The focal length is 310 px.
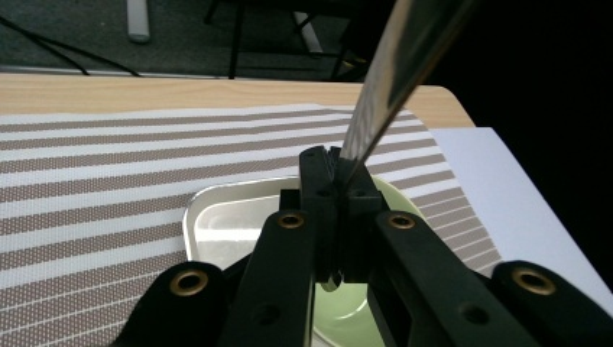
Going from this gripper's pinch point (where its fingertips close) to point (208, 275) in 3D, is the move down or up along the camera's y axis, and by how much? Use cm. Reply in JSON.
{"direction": "down", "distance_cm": 1.8}

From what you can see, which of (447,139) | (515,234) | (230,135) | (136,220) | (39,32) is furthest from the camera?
(39,32)

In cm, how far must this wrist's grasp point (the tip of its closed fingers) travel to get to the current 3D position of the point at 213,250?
15.4

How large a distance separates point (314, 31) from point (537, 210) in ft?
4.461

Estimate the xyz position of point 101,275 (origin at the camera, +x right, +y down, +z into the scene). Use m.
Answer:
(-0.133, 0.066, 0.202)

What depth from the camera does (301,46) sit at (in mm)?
1430

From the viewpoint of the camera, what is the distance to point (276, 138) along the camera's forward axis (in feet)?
1.024

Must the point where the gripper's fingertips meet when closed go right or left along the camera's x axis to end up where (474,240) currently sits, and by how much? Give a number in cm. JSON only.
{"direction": "right", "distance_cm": 16.9}

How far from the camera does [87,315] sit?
18.9cm

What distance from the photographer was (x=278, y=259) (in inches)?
2.42

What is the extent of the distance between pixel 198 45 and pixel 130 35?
235mm

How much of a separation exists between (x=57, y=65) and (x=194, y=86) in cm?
96.7

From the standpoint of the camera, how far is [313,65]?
1.390 meters

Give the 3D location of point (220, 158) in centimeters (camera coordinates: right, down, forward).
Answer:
(-7.6, -1.4, 27.7)

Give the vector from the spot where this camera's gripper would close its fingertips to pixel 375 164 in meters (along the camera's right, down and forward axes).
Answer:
(0.062, -0.012, 0.220)

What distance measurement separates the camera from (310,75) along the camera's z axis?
1.345 metres

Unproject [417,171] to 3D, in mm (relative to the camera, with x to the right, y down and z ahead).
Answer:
(124, -3, 351)

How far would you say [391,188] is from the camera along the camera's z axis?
23.8 cm

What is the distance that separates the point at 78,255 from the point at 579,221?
61.5cm

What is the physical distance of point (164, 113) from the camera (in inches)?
11.53

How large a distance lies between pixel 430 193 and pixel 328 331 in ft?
0.632

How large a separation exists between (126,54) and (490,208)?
3.890 ft

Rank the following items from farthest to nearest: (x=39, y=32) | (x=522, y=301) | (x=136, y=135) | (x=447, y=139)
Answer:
1. (x=39, y=32)
2. (x=447, y=139)
3. (x=136, y=135)
4. (x=522, y=301)

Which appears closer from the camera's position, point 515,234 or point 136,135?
point 136,135

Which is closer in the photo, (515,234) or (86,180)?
(86,180)

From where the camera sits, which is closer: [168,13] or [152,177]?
[152,177]

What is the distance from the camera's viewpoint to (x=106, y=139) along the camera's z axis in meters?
0.253
